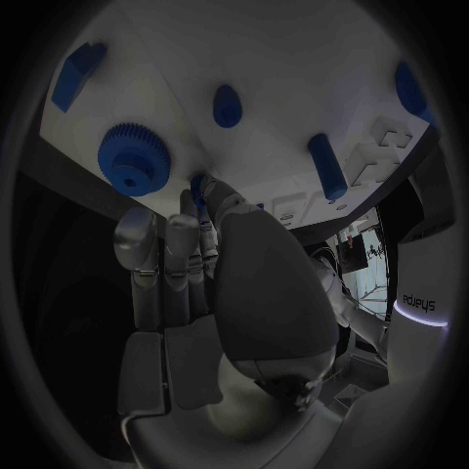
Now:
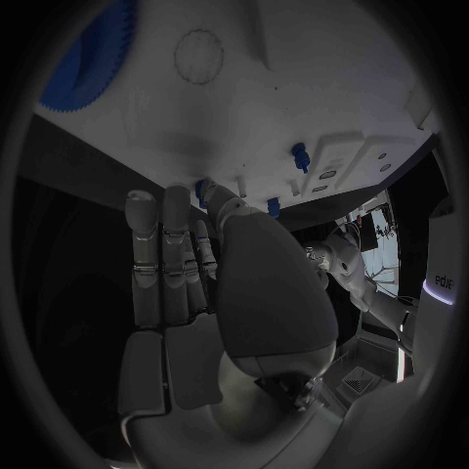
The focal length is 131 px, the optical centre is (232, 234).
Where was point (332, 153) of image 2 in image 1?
[283, 208]
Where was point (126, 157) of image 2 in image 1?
[155, 209]
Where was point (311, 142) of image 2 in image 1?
[267, 202]
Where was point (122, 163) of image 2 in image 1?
[152, 211]
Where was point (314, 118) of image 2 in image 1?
[264, 193]
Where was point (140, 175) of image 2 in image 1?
[161, 217]
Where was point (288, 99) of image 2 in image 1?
[245, 189]
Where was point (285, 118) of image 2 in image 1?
[246, 196]
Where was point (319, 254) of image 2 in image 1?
hidden
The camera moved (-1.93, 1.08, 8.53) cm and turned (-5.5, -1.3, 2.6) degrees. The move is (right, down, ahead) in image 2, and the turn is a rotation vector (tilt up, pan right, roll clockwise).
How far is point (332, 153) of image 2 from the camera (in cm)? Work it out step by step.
Same point in image 1: (283, 208)
Lens distortion: too large to triangulate
Depth by eye ≈ 9.9 cm
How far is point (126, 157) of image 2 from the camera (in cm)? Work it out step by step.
Same point in image 1: (155, 209)
Lens distortion: too large to triangulate
Depth by eye ≈ 7.8 cm
